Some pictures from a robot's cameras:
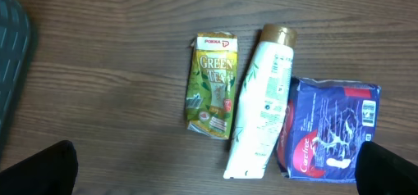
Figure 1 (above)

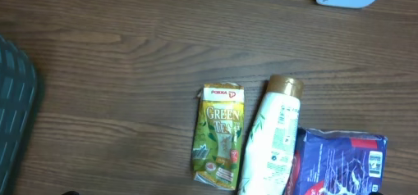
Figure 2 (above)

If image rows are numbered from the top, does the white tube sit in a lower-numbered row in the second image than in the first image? No.
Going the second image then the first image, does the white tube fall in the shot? No.
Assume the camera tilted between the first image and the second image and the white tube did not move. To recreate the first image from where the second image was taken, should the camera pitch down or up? Down.
